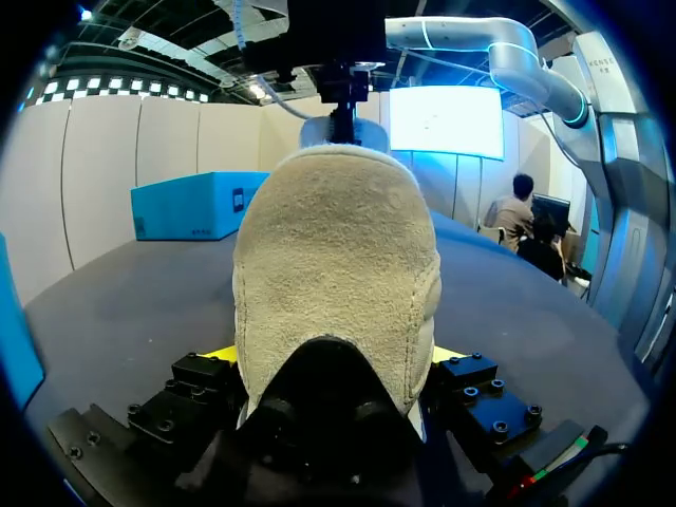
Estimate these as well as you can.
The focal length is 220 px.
| real distance point (275, 128) to point (430, 293) (inches) | 113.3 |
| lens-to-point (199, 310) distance (inches) | 7.3 |
| point (488, 231) vs point (305, 198) closest | point (305, 198) |
| more distant of point (430, 293) / point (275, 128) | point (275, 128) |
